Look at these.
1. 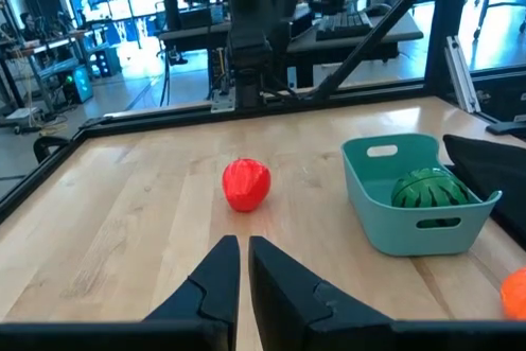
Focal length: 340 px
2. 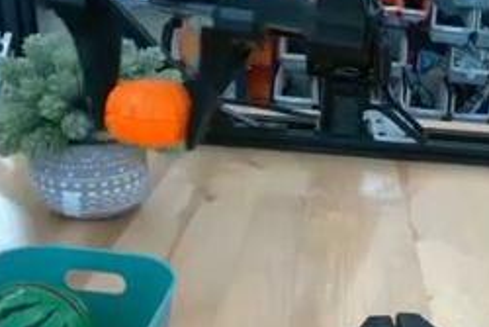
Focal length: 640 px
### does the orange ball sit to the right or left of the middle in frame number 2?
Left

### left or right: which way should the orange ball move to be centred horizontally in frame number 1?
Left

